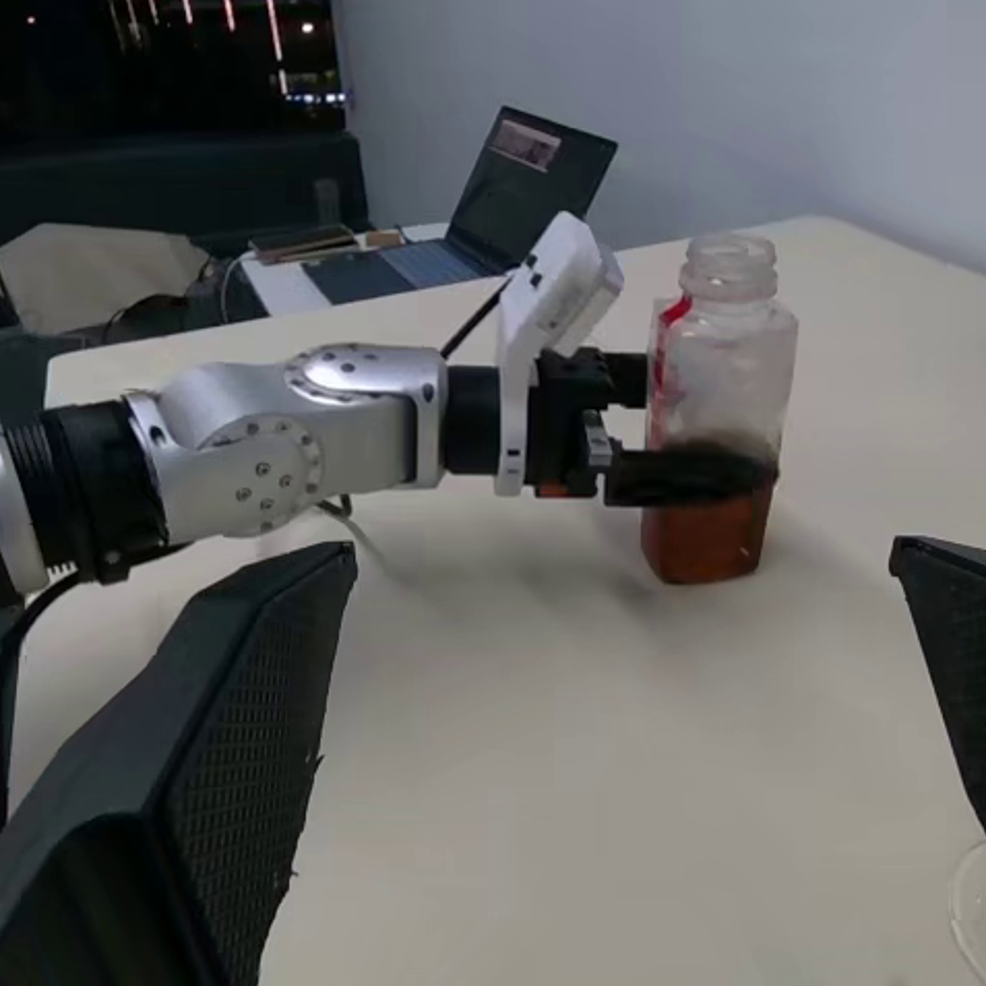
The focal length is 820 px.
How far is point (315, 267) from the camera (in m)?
0.960
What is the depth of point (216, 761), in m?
0.064
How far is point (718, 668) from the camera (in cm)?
34.0
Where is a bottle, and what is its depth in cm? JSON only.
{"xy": [726, 340], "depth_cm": 30.9}
